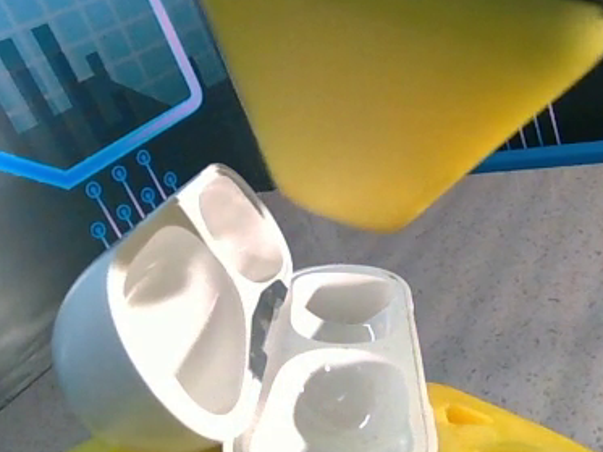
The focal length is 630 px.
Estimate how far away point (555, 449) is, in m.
0.07
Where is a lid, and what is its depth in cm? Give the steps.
Location: (164, 323)
Endpoints: (116, 245), (255, 407)
Span in pixels = √((255 - 116)² + (407 - 245)²) = 213 px
True span ≈ 2.2 cm
Distance from the camera = focal length · true span / span in pixels = 630 · 2.2 / 213 = 6.5 cm
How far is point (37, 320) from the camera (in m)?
0.61
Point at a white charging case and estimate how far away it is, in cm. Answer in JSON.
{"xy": [191, 341], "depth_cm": 6.2}
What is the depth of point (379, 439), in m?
0.06
